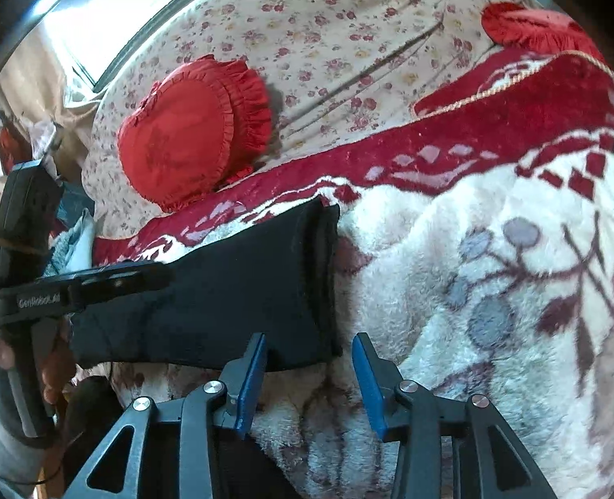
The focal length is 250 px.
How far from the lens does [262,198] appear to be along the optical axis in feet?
0.884

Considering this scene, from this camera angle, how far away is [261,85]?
38.0cm

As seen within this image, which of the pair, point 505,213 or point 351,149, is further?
point 351,149

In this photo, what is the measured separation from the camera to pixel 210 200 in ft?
1.172

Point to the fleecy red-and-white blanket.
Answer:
(444,254)

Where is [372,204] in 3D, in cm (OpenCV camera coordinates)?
(5.0, -3.5, 18.2)

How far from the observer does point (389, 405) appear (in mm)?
66

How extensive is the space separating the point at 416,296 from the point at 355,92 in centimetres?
41.1

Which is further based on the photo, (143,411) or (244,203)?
(244,203)

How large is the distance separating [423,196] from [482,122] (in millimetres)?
130

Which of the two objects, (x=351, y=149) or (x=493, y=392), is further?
(x=351, y=149)

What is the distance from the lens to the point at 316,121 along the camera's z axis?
0.433 metres

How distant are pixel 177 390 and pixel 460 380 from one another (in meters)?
0.197

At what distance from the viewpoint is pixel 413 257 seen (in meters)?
0.142

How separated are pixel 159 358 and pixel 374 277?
17.9 centimetres

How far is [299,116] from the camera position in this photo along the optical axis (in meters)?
0.431

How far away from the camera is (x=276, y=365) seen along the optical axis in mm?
119

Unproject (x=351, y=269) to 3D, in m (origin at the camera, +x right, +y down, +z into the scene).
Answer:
(0.029, 0.013, 0.157)
